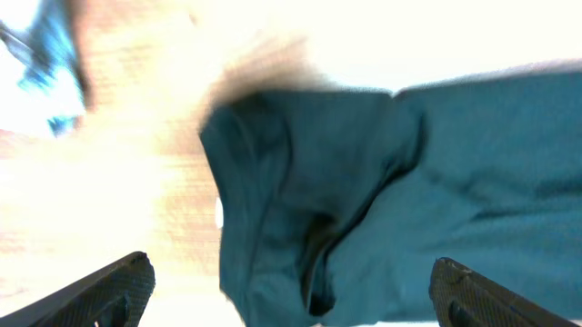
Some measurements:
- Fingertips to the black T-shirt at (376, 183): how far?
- Estimated at 189 millimetres.
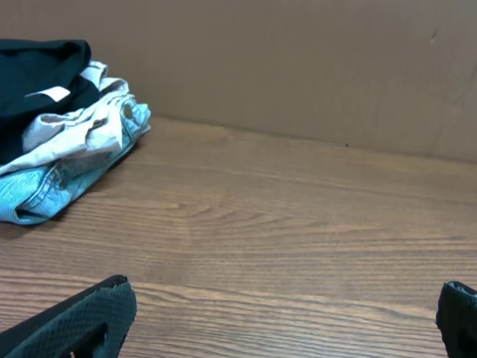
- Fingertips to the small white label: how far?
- Estimated at 380 millimetres.
